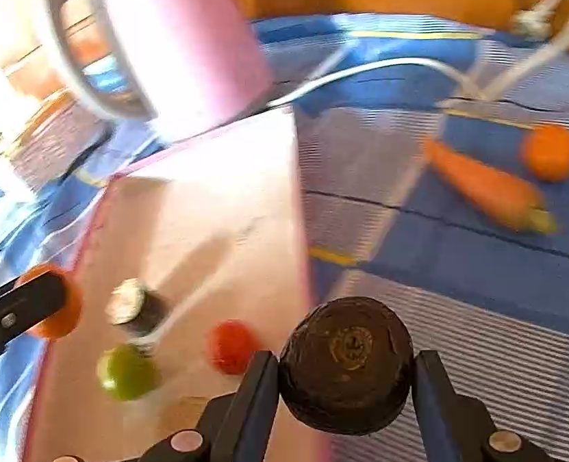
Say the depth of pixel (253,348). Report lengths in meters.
0.205 meters.

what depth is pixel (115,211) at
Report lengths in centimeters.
37.2 centimeters.

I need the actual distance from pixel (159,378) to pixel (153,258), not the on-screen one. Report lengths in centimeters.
10.8 centimeters.

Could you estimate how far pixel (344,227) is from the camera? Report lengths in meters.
0.268 meters.

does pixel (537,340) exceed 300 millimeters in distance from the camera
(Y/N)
N.

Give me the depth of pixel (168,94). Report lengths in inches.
14.9 inches.

